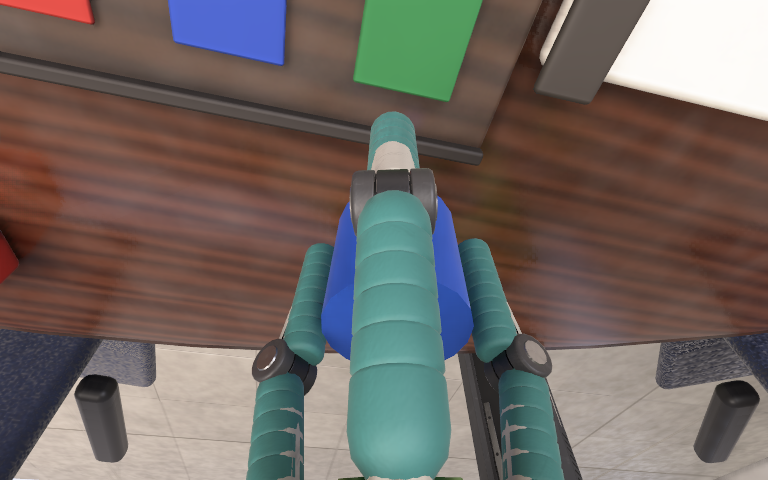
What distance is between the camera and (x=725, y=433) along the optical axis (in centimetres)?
62.9

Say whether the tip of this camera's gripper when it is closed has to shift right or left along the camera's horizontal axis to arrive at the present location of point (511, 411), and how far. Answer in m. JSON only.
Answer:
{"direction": "right", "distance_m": 0.030}

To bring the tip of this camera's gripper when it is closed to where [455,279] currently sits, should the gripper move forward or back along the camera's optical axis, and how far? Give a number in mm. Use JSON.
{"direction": "back", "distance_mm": 21}

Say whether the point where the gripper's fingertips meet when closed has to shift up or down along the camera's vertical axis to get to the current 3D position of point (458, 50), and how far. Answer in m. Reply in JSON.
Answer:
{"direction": "up", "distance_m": 0.084}

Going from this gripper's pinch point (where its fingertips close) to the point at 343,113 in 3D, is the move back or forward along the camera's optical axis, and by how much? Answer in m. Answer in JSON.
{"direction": "forward", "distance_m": 0.057}

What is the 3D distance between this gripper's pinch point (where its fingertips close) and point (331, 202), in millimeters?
114

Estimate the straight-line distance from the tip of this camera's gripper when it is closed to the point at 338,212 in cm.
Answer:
11.6

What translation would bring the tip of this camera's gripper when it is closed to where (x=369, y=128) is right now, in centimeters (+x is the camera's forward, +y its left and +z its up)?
(5.7, 1.2, 5.5)

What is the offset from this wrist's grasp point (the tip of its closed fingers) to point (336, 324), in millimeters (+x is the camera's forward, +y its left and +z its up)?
(-16, 19, -28)

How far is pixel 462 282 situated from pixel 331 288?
1.60 inches

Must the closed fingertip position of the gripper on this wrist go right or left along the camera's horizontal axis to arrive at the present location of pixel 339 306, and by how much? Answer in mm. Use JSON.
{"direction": "left", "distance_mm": 18}

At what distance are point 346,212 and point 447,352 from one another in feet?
0.205

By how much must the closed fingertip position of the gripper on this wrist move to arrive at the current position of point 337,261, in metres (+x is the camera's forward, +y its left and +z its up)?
(-0.011, 0.019, -0.008)

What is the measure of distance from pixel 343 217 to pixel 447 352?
62mm

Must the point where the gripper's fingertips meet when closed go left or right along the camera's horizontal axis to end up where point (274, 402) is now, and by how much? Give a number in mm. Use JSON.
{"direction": "left", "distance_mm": 34}

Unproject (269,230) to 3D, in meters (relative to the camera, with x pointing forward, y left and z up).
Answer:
(0.252, 0.077, 0.006)

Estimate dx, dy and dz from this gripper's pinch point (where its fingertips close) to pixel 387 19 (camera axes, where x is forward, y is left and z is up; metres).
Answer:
(0.027, 0.003, 0.093)

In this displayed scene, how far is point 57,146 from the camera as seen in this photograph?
21.1 cm

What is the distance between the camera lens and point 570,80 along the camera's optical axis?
0.172m

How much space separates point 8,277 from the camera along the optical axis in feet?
0.920
